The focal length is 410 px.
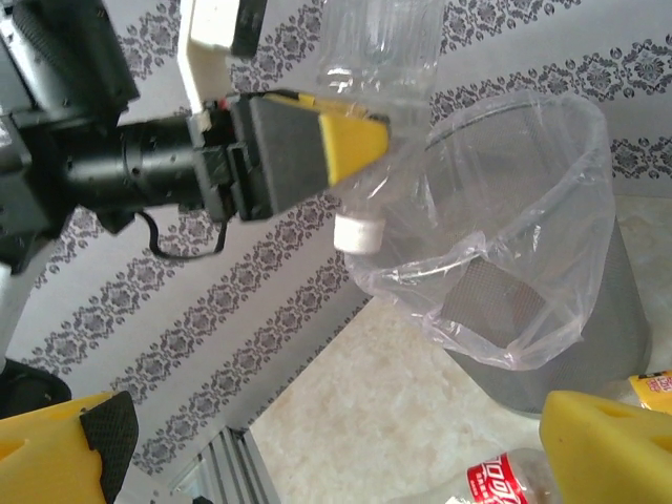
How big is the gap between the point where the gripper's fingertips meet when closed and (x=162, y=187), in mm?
200

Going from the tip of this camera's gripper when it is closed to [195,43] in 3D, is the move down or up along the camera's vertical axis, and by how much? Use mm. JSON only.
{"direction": "up", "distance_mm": 149}

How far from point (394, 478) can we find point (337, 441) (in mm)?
128

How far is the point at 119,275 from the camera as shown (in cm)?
71.3

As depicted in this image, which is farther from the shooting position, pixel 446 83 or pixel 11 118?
pixel 446 83

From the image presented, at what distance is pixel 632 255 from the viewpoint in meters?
0.56

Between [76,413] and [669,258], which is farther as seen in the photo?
[669,258]

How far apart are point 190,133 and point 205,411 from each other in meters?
0.73

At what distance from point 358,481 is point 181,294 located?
446 mm

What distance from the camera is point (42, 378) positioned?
408mm

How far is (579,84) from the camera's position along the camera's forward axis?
562 millimetres

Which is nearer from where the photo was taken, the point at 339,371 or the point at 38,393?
the point at 38,393

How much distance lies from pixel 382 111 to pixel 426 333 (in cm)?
22.5

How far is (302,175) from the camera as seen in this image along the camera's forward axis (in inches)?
7.94

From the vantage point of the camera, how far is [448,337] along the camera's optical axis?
1.218 ft

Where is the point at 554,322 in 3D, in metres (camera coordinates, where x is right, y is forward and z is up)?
(0.176, 0.330, -0.053)

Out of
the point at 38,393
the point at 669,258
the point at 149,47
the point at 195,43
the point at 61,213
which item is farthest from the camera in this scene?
the point at 149,47

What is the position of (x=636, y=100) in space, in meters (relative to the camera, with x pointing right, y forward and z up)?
(0.383, 0.521, 0.199)

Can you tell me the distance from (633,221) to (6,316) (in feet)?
2.44

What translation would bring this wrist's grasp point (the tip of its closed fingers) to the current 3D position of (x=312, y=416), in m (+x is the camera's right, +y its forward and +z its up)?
(-0.042, 0.622, -0.242)

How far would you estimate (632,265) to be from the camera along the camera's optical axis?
545 mm

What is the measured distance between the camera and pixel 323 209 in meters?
0.86

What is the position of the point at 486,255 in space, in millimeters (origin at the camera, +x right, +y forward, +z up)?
(105, 288, 1)

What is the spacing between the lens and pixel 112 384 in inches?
29.27

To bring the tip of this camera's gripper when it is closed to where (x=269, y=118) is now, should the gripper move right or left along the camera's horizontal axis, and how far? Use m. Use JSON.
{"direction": "left", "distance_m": 0.032}

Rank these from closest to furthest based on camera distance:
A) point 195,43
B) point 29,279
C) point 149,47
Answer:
point 195,43, point 29,279, point 149,47

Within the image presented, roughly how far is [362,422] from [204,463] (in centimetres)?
37.6
